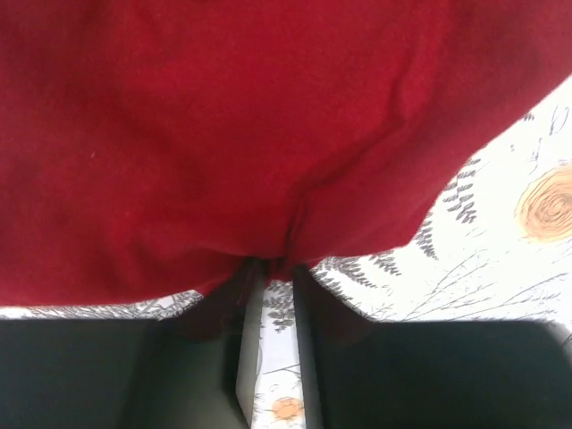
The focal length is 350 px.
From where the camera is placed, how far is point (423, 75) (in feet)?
0.395

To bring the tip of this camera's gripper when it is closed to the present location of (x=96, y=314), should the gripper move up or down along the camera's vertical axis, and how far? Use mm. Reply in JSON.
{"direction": "down", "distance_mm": 27}

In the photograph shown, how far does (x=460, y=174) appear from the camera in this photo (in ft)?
0.455

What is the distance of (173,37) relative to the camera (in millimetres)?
110

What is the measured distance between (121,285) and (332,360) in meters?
0.119

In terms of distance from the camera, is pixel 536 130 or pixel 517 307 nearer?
pixel 536 130

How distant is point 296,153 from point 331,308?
6.3cm

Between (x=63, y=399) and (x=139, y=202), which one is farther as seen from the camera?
(x=139, y=202)

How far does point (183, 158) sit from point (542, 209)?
15.0 centimetres

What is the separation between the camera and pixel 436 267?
0.161 metres

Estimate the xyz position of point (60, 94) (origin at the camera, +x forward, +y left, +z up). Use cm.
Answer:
(11.4, 7.2, 4.1)

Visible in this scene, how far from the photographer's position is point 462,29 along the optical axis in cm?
11.4

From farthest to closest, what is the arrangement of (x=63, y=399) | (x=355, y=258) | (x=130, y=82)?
(x=355, y=258)
(x=130, y=82)
(x=63, y=399)

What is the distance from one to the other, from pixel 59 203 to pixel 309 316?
0.103 m

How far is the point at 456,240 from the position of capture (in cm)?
15.4

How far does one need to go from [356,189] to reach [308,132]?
0.028 meters

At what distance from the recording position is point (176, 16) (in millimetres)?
107

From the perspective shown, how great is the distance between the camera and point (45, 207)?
0.420 ft

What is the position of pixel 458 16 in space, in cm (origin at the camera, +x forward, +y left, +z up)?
(11.2, -5.8, 6.5)

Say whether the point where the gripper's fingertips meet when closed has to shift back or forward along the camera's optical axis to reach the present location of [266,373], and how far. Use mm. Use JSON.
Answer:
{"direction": "forward", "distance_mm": 41}

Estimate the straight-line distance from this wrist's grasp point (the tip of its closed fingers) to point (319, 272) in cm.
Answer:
2.3

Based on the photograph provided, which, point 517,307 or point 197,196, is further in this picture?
point 517,307

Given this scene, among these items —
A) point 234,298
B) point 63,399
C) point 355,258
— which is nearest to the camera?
point 63,399

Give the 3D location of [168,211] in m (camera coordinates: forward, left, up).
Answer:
(0.132, 0.042, 0.002)

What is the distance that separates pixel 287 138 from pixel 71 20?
76mm

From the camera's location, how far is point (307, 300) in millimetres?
92

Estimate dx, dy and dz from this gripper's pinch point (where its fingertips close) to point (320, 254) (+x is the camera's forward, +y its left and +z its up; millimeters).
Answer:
(-6, -18, 3)
